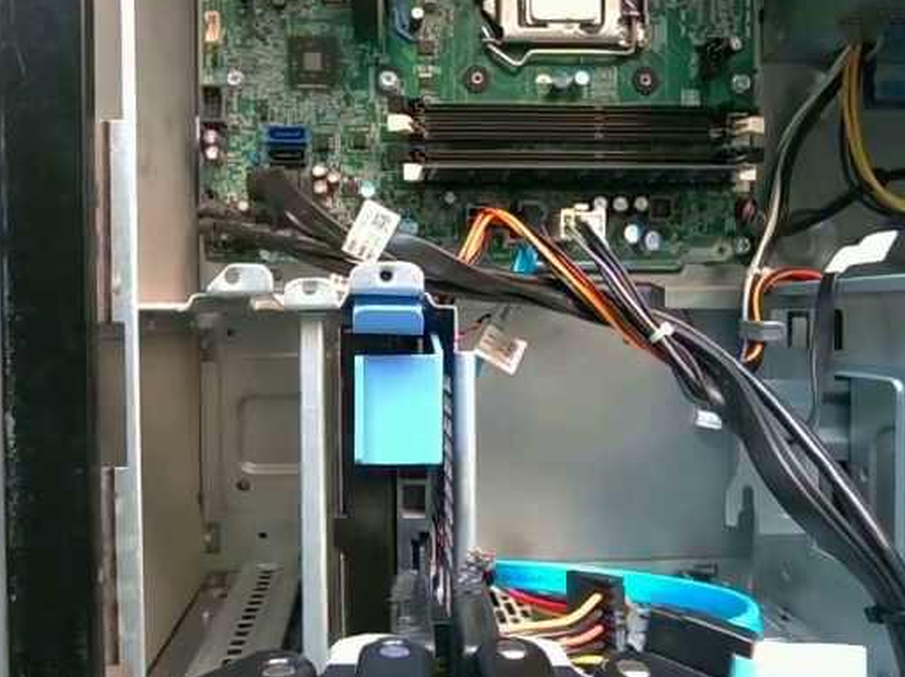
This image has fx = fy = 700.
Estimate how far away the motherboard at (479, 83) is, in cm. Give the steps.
Physical span ≈ 24.3 cm
Endpoints: (201, 83), (754, 83)
Span in the image = 754 - 201 = 553 px
Depth = focal length * physical span / span in the image = 700 * 24.3 / 553 = 30.8 cm
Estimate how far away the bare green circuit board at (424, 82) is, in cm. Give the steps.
Physical span ≈ 24.1 cm
Endpoints: (203, 82), (752, 82)
Span in the image = 752 - 203 = 549 px
Depth = focal length * physical span / span in the image = 700 * 24.1 / 549 = 30.7 cm
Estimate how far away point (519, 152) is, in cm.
29.6
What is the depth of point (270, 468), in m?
0.318
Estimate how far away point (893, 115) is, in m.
0.323
